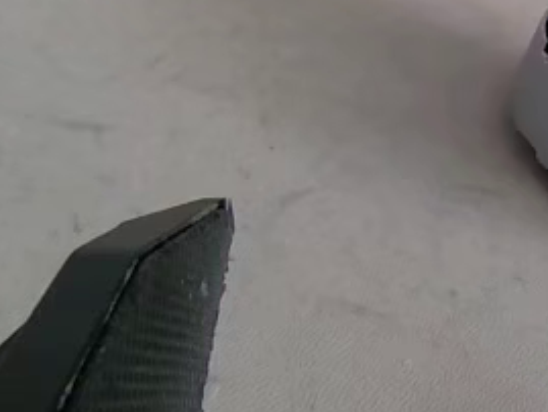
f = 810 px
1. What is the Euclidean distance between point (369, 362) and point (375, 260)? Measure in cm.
2.6 cm.
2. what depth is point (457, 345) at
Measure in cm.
15.6 cm.
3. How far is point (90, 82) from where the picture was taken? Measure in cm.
19.0 cm.
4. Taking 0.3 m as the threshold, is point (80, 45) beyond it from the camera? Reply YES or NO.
NO.
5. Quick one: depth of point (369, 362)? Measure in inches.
5.8 in.
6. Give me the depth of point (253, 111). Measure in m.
0.196 m.
